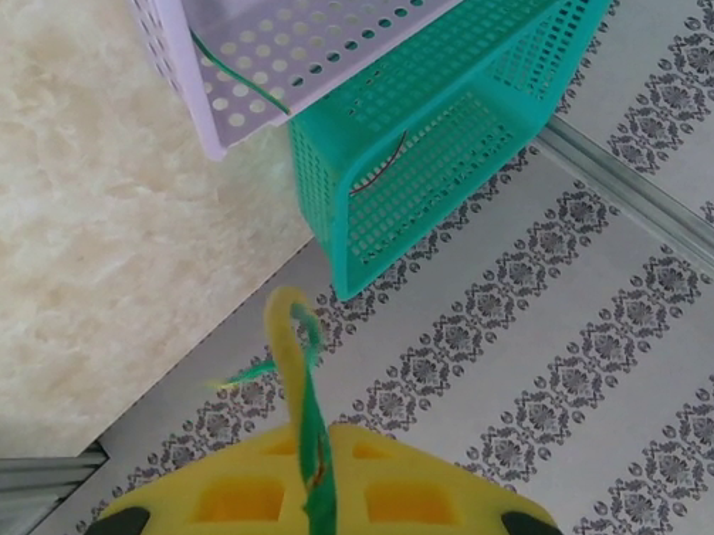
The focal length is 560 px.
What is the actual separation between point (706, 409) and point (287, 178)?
0.549 m

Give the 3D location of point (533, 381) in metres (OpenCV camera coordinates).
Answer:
(0.213, 0.138, 0.700)

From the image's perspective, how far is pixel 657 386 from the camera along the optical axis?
68.5 centimetres

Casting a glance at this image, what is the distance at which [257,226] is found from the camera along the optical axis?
0.565 meters

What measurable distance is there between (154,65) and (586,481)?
2.064 feet

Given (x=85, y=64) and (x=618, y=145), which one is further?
(x=618, y=145)

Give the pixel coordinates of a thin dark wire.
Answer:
(391, 162)

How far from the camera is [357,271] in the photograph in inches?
23.68

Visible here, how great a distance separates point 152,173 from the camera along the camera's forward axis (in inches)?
15.33

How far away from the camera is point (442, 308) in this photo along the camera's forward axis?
736mm

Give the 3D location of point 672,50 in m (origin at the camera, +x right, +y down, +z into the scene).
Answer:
(0.312, -0.216, 0.562)

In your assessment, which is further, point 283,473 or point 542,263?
point 542,263

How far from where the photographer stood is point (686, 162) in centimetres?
65.9

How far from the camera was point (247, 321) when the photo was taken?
748mm

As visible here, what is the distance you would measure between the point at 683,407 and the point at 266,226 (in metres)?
0.525

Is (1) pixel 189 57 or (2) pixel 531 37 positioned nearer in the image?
(1) pixel 189 57

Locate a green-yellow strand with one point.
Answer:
(312, 461)

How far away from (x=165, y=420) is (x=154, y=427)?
0.67 inches

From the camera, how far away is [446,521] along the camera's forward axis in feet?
0.230
